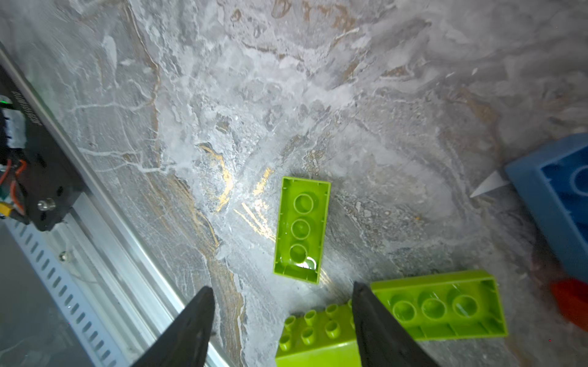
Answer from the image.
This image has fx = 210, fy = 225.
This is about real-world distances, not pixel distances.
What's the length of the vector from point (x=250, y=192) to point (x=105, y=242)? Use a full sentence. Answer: The distance separating point (x=250, y=192) and point (x=105, y=242) is roughly 15.7 centimeters.
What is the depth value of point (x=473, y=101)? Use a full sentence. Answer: Looking through the camera, point (x=473, y=101) is about 11.9 centimeters away.
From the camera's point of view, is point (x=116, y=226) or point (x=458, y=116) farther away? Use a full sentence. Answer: Comparing point (x=458, y=116) with point (x=116, y=226), the object at greater depth is point (x=116, y=226).
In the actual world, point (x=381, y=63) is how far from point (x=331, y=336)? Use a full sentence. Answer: The distance separating point (x=381, y=63) and point (x=331, y=336) is roughly 15.9 centimeters.
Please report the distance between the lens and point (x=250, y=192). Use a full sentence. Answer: Relative to the camera, point (x=250, y=192) sits at a depth of 15.7 centimeters.
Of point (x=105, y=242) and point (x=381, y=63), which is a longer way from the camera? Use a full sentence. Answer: For point (x=105, y=242) versus point (x=381, y=63), the deeper object is point (x=105, y=242).
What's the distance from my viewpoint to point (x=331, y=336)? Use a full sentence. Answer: In camera coordinates, point (x=331, y=336) has a depth of 12.0 centimeters.
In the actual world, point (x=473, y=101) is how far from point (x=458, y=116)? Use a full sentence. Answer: Measured in 3D, the distance from point (x=473, y=101) to point (x=458, y=116) is 1.0 centimeters.
